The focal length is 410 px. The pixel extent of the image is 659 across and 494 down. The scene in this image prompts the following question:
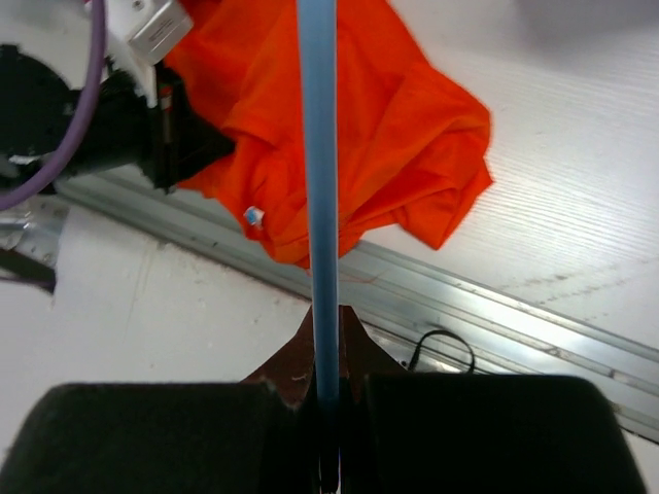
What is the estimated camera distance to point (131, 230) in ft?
1.597

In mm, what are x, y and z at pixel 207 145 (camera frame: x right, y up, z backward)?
(-121, 99, -385)

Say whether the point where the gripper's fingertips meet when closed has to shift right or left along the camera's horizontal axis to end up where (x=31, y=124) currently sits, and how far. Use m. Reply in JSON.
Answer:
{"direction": "left", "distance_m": 0.161}

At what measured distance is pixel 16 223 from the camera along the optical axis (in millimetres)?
524

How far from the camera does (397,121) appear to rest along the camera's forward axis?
321mm

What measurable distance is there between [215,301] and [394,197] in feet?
0.771

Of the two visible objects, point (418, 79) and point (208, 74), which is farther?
point (208, 74)

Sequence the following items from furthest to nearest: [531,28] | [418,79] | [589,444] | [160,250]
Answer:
[160,250], [531,28], [418,79], [589,444]

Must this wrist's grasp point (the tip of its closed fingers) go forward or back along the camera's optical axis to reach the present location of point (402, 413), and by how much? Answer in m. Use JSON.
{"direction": "back", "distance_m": 0.116}

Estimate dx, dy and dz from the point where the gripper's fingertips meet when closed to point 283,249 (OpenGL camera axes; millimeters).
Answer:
(-48, 24, -251)

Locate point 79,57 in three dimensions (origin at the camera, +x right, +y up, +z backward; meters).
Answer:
(-0.315, 0.239, -0.495)

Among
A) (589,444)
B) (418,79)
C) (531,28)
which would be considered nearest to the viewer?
(589,444)

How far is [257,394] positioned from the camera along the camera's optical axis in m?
0.034

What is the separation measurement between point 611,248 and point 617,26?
0.190 metres

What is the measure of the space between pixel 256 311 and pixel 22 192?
24.9cm

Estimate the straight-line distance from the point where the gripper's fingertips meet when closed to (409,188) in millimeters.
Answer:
236

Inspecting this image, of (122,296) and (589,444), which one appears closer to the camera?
(589,444)

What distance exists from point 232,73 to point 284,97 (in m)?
0.084

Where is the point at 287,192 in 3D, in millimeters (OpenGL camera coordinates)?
(-48, 58, -414)

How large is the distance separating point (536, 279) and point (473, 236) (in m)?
0.069

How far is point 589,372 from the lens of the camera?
1.201 feet

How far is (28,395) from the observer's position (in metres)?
0.546

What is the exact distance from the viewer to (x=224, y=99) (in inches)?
16.66

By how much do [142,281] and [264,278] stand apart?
0.157m

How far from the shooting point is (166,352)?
0.481 metres

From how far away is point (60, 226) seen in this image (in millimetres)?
515

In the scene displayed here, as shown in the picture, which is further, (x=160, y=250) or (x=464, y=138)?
(x=160, y=250)
